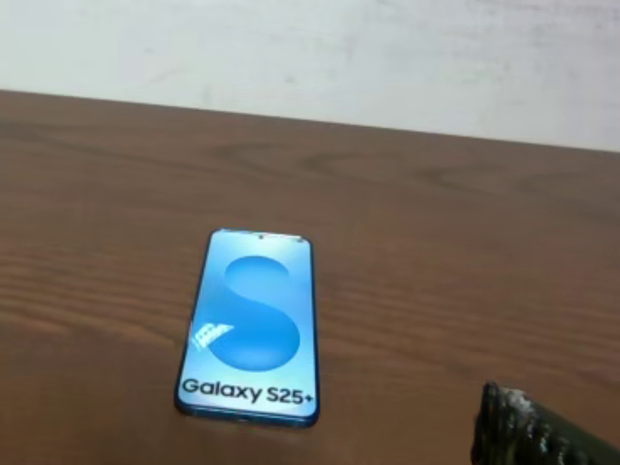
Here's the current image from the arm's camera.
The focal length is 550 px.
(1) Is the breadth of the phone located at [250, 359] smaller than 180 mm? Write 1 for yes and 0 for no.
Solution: 1
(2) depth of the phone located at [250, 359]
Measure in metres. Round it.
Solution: 0.30 m
